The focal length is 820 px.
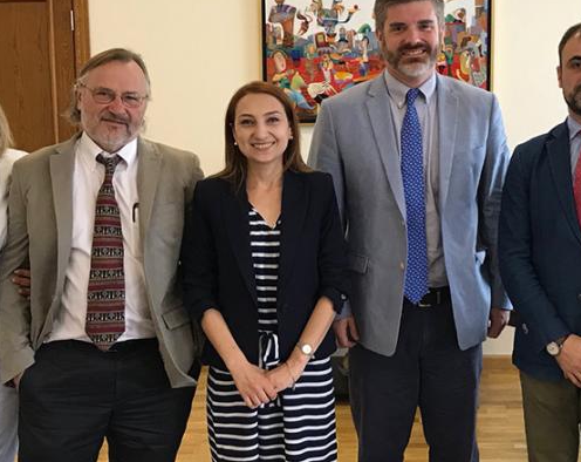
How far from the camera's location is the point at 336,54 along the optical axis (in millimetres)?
4608

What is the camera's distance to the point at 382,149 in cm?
229

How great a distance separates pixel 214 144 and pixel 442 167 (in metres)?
2.69

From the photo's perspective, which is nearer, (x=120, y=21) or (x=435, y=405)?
(x=435, y=405)

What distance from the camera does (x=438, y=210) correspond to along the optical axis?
228 centimetres

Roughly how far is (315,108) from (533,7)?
135 cm

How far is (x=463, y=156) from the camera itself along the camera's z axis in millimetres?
2285

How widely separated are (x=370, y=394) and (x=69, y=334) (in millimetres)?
852

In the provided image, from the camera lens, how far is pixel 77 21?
4.69 meters

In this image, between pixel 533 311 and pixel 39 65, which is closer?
pixel 533 311

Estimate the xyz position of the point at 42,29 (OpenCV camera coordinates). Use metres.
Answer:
(-1.40, -1.14, 4.73)

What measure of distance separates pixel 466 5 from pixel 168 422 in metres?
3.20

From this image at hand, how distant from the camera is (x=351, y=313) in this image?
2.37m

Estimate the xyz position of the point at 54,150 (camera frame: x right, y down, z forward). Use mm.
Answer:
(-607, -208, 2152)

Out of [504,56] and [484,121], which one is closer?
[484,121]

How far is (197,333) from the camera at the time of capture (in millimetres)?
2195

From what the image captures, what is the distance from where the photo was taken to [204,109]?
476 centimetres

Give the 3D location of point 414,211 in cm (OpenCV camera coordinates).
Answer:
(35, -5, 228)

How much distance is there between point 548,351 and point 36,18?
3.66 meters

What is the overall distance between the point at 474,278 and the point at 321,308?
47cm

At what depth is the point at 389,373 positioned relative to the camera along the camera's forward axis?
2339 millimetres
